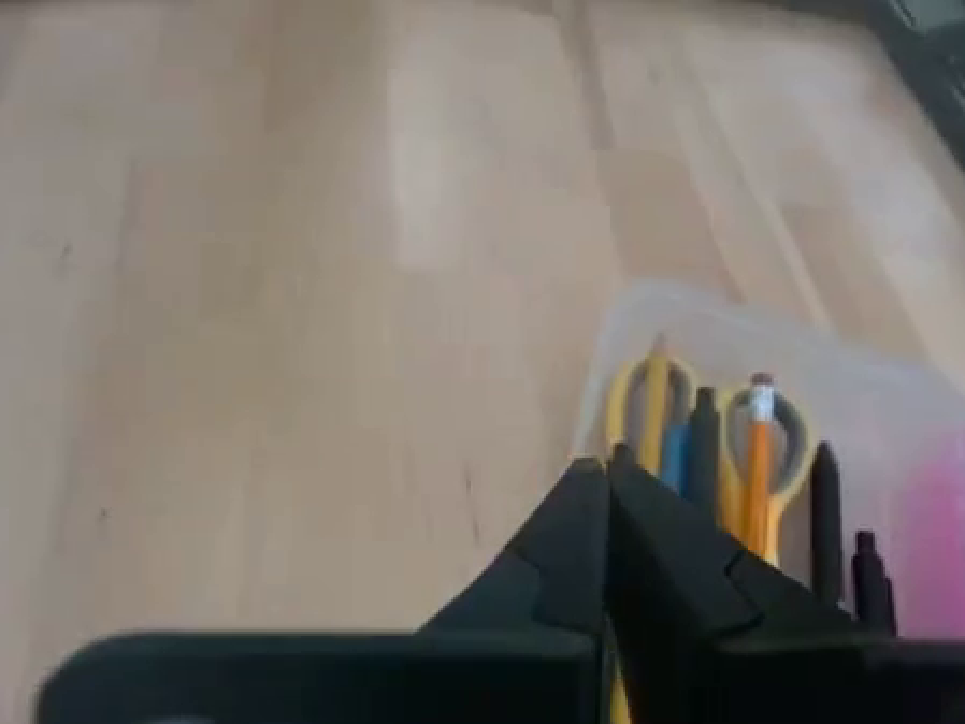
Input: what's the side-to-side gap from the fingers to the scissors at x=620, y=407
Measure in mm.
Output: Roughly 16 millimetres to the right for the scissors at x=620, y=407.
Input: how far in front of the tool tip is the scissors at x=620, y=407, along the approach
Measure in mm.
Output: The scissors at x=620, y=407 are 120 millimetres ahead.
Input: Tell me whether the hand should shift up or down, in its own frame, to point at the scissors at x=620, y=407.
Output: To aim directly at the scissors at x=620, y=407, the end effector must shift, in its own frame, down.
